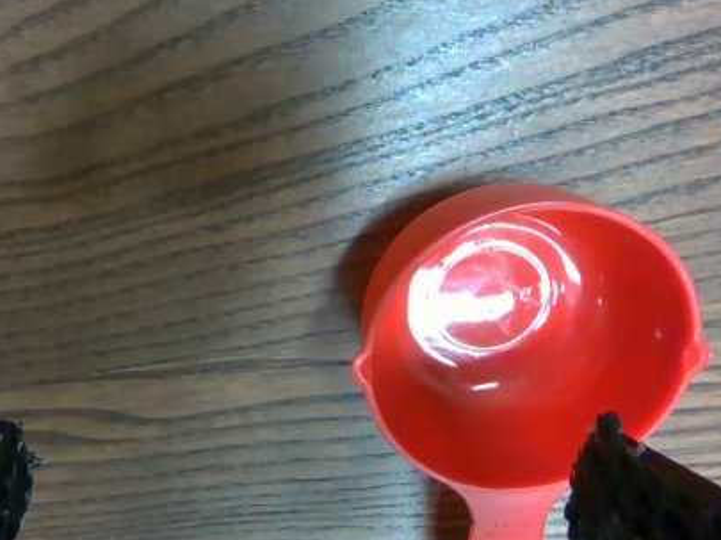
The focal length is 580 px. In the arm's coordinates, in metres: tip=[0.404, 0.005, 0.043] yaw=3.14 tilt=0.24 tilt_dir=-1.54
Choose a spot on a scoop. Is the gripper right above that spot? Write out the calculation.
Scoop: at (533, 314)
Where the gripper would land: (309, 345)
Offset right in the picture ~ 0.053 m
Offset up in the picture ~ 0.010 m
Picture right, in the arm's axes = (cos(yaw), sin(yaw)) = (cos(3.14), sin(3.14)) = (-1.000, 0.002)
Picture up, in the arm's axes = (-sin(yaw), cos(yaw)) = (-0.002, -1.000)
Move = offset right * picture right + offset up * picture up = 0.053 * (-1.000, 0.002) + 0.010 * (-0.002, -1.000) = (-0.053, -0.010) m
Target = tip + move = (0.404, 0.005) + (-0.053, -0.010) = (0.351, -0.005) m
Distance to move = sqrt((-0.053)**2 + (-0.010)**2) = 0.054 m
Lined up (within 0.02 m)? 0.054 >= 0.02, so no
